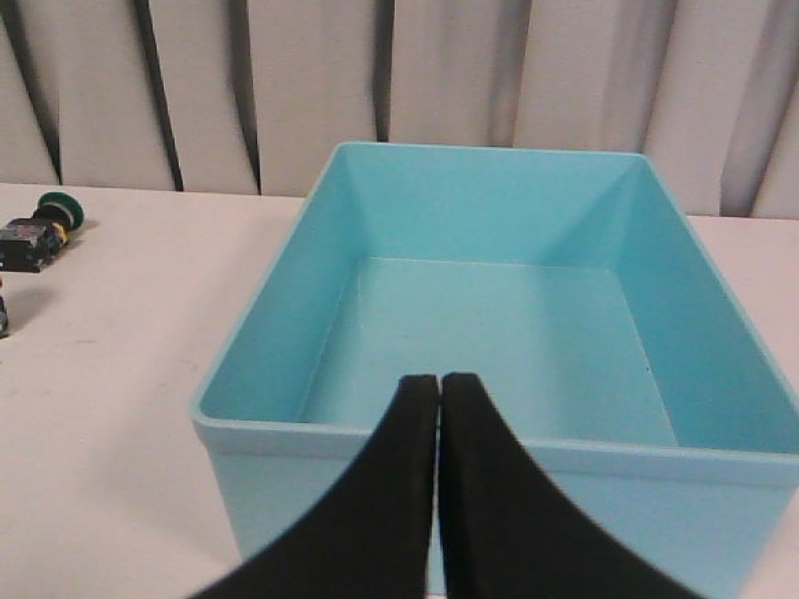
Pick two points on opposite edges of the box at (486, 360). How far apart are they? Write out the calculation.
Physical size ≈ 23.8 cm
Edges: (231, 335), (792, 390)
Size in the image = √((792 - 231)² + (390 - 335)²) = 564 px
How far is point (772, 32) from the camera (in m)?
0.57
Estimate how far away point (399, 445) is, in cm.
8.7
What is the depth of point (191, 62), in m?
0.60
